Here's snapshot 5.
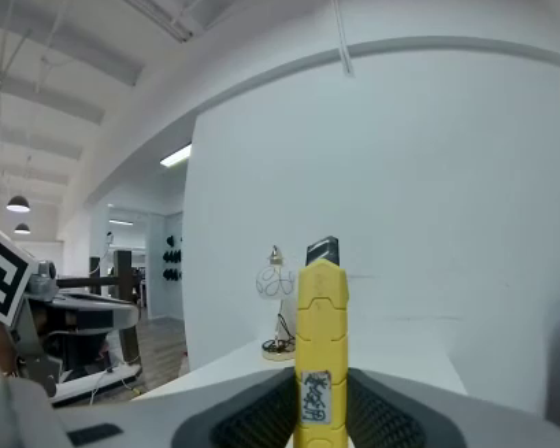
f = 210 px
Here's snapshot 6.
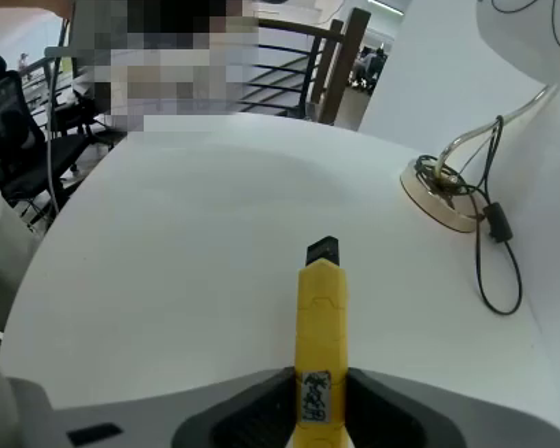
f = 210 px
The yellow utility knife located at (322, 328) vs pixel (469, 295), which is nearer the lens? Comparing how far the yellow utility knife located at (322, 328) and pixel (469, 295) are from the camera, the nearer is the yellow utility knife located at (322, 328).
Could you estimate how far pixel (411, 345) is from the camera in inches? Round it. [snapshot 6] The range from the camera to pixel (411, 345) is 5 inches.
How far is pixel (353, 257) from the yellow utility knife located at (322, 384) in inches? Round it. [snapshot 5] The distance from pixel (353, 257) to the yellow utility knife located at (322, 384) is 28 inches.
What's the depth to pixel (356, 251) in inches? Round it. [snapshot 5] From where the picture was taken, pixel (356, 251) is about 29 inches away.
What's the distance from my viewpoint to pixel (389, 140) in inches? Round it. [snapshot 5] Seen from the camera, pixel (389, 140) lies at a depth of 30 inches.
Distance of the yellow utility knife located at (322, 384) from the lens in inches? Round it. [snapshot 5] Measured from the camera, the yellow utility knife located at (322, 384) is 3 inches away.
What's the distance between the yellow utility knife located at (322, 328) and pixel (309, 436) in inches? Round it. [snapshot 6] The yellow utility knife located at (322, 328) and pixel (309, 436) sit about 2 inches from each other.
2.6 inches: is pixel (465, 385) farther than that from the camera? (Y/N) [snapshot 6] Y
